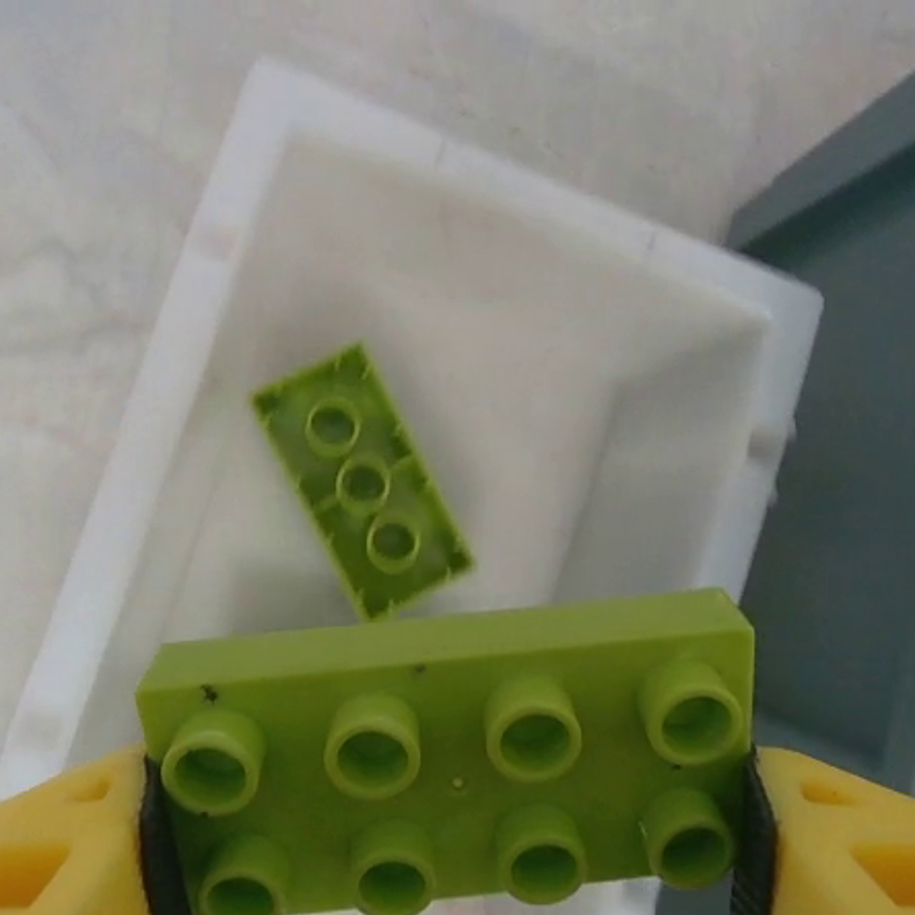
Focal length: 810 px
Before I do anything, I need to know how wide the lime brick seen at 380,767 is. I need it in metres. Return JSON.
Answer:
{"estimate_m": 0.031}
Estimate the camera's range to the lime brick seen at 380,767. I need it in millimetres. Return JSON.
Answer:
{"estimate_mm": 83}
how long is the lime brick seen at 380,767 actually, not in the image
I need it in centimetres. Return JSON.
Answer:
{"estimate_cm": 5.9}
